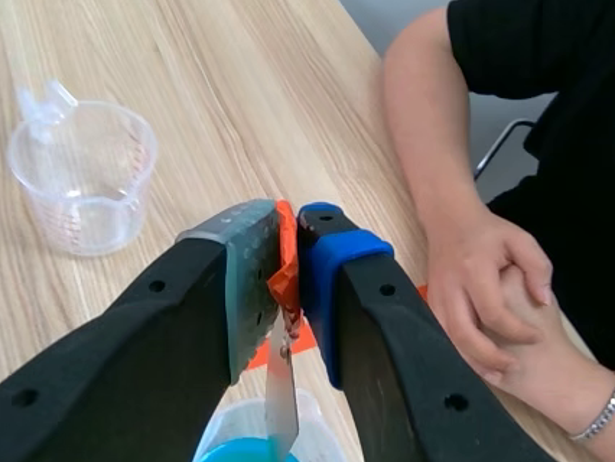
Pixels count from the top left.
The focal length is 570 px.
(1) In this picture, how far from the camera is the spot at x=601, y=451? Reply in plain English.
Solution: About 41.6 cm from the camera.
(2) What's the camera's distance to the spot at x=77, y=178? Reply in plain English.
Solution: About 46.4 cm from the camera.
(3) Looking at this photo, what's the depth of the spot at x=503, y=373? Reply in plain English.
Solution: Maybe 42.3 cm.
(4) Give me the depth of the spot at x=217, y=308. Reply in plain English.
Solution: Maybe 10.1 cm.
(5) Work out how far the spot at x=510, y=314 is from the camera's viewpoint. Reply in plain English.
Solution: 41.1 cm, roughly.
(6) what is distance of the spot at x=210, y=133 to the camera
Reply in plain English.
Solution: 54.2 cm or so.
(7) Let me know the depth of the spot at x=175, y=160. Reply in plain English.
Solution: Around 51.4 cm.
